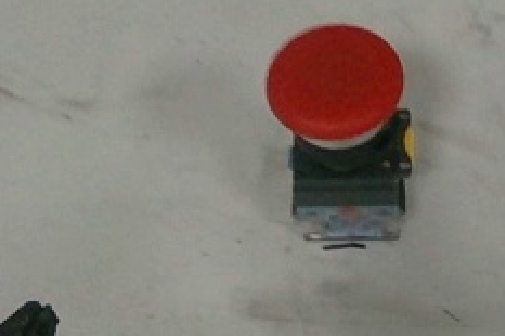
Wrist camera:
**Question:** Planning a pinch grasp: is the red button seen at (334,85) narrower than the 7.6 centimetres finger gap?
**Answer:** yes

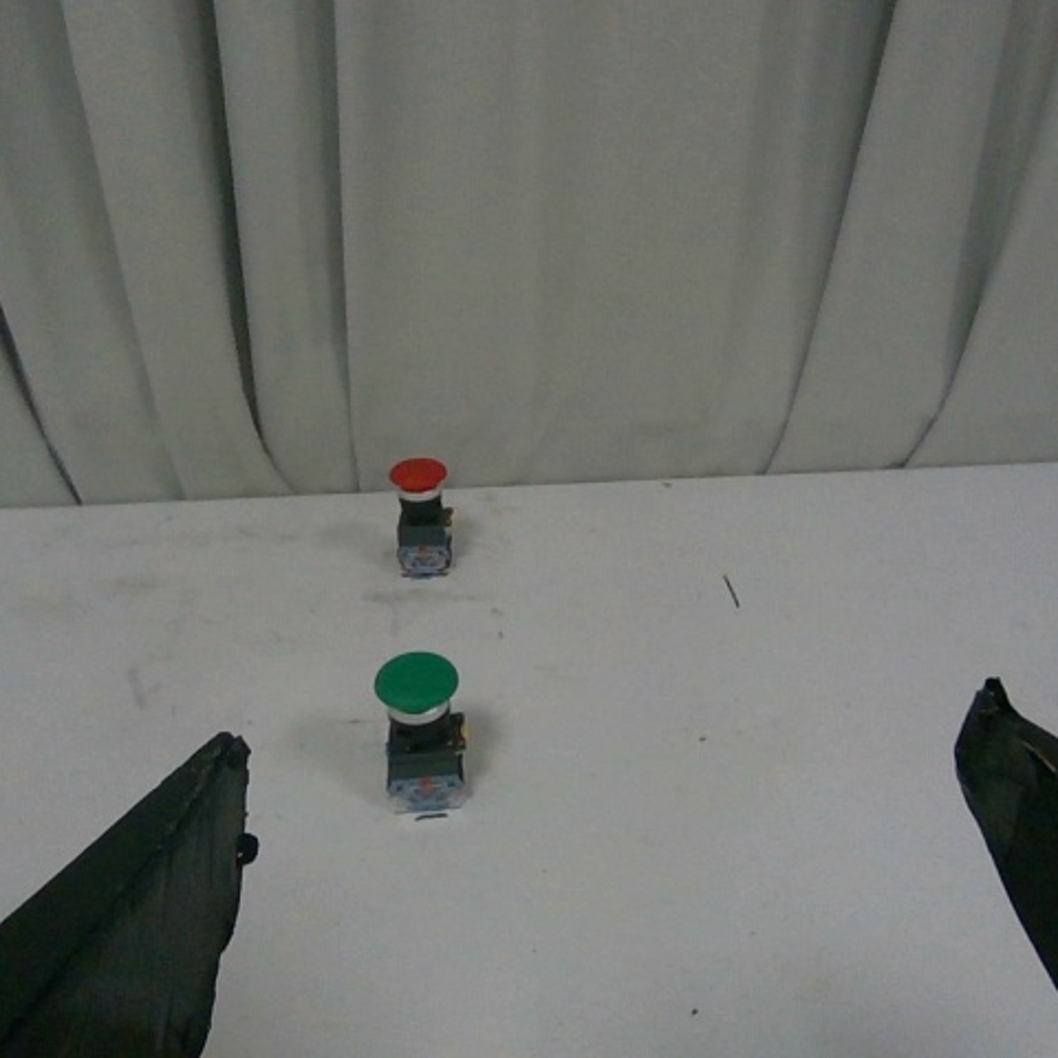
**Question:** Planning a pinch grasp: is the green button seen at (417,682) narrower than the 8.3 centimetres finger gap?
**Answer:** yes

